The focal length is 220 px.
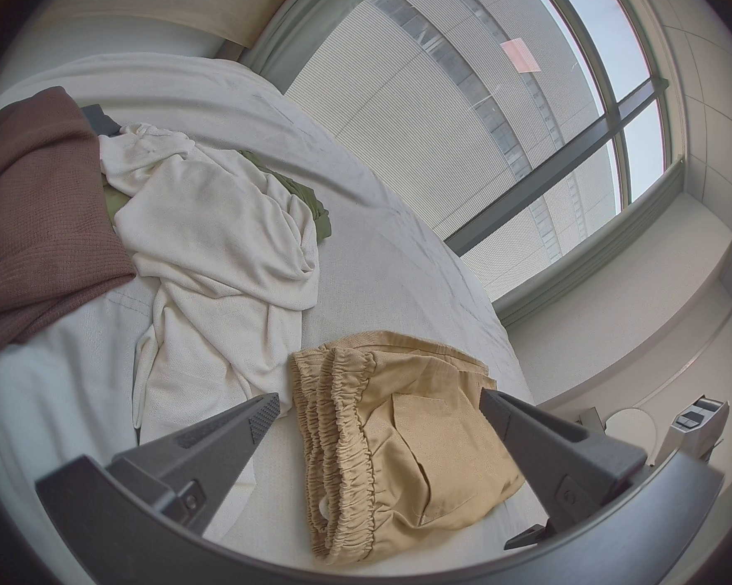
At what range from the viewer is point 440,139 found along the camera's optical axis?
0.964 meters

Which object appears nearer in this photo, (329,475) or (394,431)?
(329,475)

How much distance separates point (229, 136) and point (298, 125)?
1.313 ft

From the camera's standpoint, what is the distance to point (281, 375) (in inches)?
5.59

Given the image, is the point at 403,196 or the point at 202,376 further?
the point at 403,196

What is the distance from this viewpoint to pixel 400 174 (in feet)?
3.553

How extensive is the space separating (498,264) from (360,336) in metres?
1.623

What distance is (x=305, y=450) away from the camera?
0.431 ft

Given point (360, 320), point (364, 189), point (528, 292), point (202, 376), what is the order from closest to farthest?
point (202, 376) → point (360, 320) → point (364, 189) → point (528, 292)

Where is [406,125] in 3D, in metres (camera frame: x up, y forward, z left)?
(0.853, 0.912, -0.200)

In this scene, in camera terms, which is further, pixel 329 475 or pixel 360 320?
pixel 360 320

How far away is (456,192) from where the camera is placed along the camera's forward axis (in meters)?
1.184

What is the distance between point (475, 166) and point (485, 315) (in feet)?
2.878

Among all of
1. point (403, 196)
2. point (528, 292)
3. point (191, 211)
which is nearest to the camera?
point (191, 211)

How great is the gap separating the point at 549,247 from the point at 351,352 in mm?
1926

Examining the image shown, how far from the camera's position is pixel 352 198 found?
481mm

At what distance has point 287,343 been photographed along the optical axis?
15.7 centimetres

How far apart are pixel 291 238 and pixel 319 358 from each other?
0.101 m

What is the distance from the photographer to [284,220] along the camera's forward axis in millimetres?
179

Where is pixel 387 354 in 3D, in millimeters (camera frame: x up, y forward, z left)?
(-47, 159, -16)

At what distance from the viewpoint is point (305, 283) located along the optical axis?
0.650 feet

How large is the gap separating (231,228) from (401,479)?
220 millimetres

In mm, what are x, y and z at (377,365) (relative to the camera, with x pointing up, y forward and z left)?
(-52, 147, -8)
